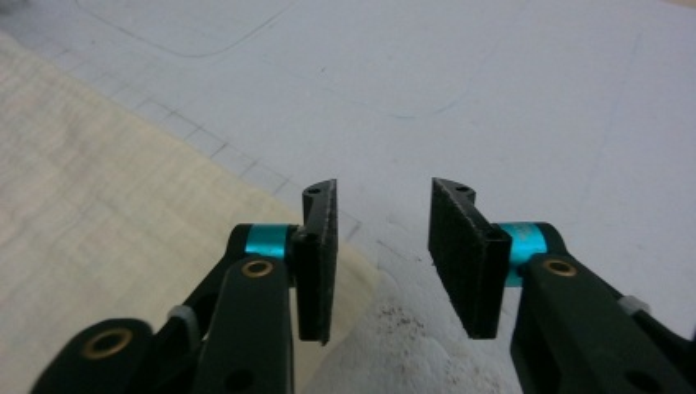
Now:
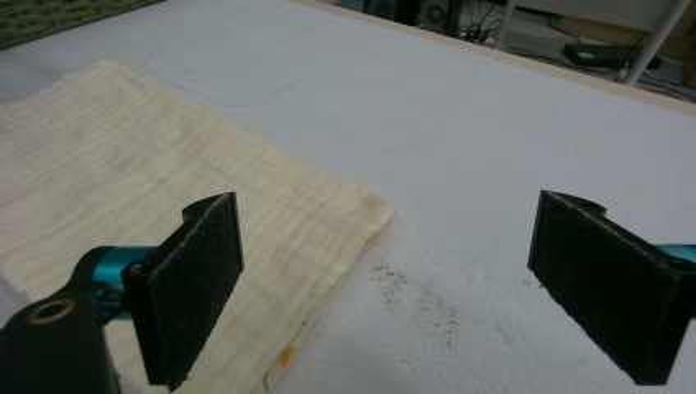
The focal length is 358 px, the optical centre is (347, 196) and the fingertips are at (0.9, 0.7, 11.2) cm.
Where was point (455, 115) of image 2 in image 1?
[495, 59]
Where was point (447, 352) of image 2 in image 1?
out of view
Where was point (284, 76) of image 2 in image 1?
[262, 8]
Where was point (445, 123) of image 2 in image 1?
[481, 72]
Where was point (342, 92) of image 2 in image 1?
[339, 29]
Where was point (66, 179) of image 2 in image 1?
out of view
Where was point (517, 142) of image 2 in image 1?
[583, 99]
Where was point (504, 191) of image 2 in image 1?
[565, 179]
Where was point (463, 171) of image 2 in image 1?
[507, 148]
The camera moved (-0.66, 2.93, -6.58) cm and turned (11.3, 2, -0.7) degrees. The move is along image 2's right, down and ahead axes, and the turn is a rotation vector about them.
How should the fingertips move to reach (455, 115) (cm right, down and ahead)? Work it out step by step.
Match in image 1: (495, 59)
Lens distortion: small
With the camera's turn undone = (495, 59) rotated by (-11.3, -2, 0.7) degrees = (474, 138)
Shift in y = 138 − 115 = 23 px
Pixels from centre = 138 − 196 = -58 px
Depth = (focal length × move down − pixels from centre × move ahead) ÷ shift = (358 × 2.93 − (-58) × (-6.58)) ÷ 23 = (1048.94 − 381.64) ÷ 23 = 667.3 ÷ 23 = 29.0 cm
Right of the camera = (x − centre x) × depth ÷ focal length = (455 − 347) × 29.0 ÷ 358 = 8.7 cm
Down from the camera = (y − centre y) × depth ÷ focal length = (115 − 196) × 29.0 ÷ 358 = -6.6 cm
Offset = (right, down, depth) − fingertips = (8.7, -6.6, 29.0) − (0.9, 0.7, 11.2) = (7.8, -7.3, 17.8) cm
Between the fingers? no
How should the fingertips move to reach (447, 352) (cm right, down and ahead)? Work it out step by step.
Match in image 1: out of view, so can't triangulate
Depth by eye ≈ 15.6 cm
Right of the camera = (x − centre x) × depth ÷ focal length = (447 − 347) × 15.6 ÷ 358 = 4.4 cm
Down from the camera = (y − centre y) × depth ÷ focal length = (352 − 196) × 15.6 ÷ 358 = 6.8 cm
Offset = (right, down, depth) − fingertips = (4.4, 6.8, 15.6) − (0.9, 0.7, 11.2) = (3.5, 6.1, 4.4) cm
Between the fingers? no
